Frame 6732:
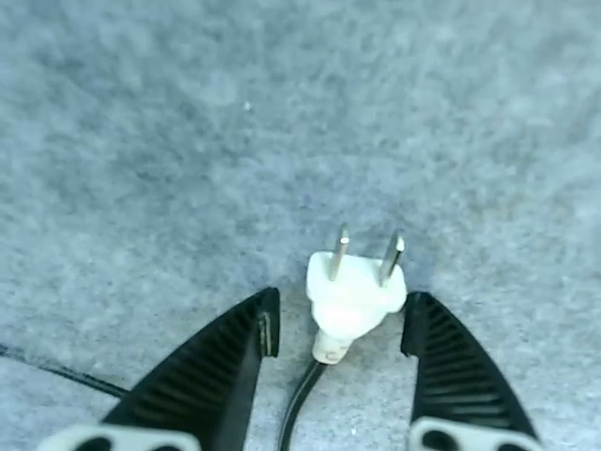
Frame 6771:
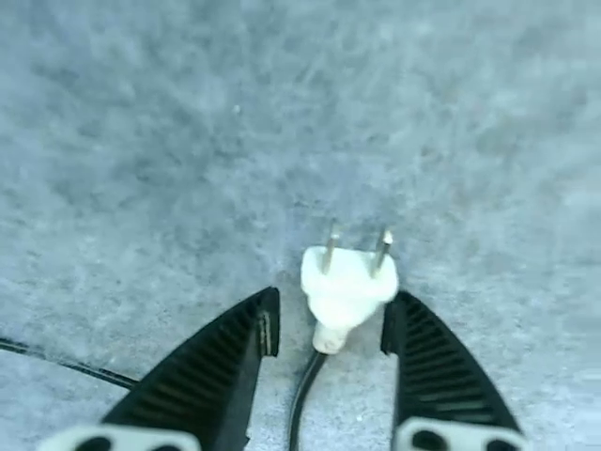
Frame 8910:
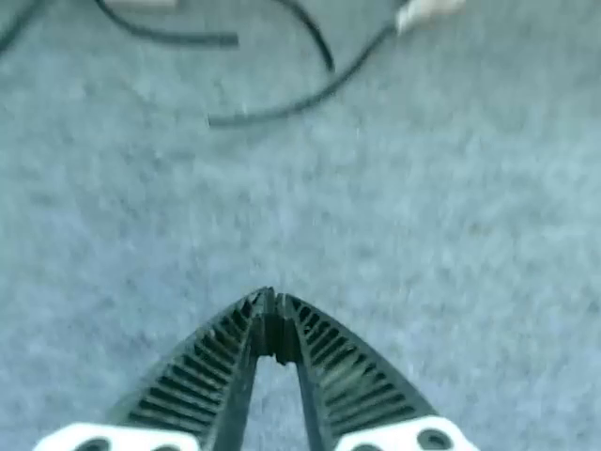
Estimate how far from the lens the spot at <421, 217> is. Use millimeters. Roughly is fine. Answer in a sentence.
Along the camera's viewing axis, the spot at <421, 217> is 193 mm out.
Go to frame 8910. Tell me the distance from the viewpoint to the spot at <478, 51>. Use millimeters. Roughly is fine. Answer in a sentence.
As far as I can tell, the spot at <478, 51> is 245 mm from the camera.
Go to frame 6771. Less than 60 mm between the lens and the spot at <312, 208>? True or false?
false
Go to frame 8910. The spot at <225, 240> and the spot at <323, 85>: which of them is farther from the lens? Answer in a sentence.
Of the spot at <225, 240> and the spot at <323, 85>, the one sitting further away is the spot at <323, 85>.
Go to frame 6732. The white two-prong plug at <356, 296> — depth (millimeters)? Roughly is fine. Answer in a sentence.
The range from the camera to the white two-prong plug at <356, 296> is 101 mm.
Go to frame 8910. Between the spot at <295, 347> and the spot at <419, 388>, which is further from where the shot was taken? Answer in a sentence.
Of the spot at <419, 388> and the spot at <295, 347>, the one farther from the camera is the spot at <419, 388>.
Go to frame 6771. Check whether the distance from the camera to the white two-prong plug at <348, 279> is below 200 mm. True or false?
true
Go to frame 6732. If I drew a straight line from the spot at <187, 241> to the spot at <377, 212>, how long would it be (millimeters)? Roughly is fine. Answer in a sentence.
The spot at <377, 212> lies at a distance from the spot at <187, 241> of about 49 mm.
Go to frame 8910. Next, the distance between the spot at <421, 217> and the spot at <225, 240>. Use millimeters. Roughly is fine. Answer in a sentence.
From the spot at <421, 217> to the spot at <225, 240> it is 89 mm.
